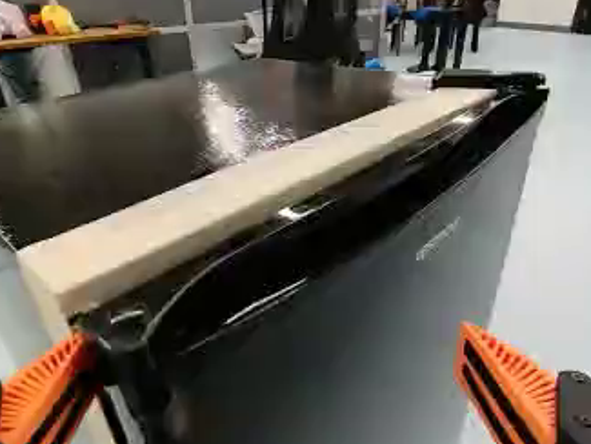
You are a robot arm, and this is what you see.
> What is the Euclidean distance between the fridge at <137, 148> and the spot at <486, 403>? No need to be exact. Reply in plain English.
That's roughly 26 cm.
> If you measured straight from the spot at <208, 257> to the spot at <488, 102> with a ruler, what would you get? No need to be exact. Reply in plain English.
Approximately 30 cm.
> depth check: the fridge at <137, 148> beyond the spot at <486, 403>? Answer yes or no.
yes
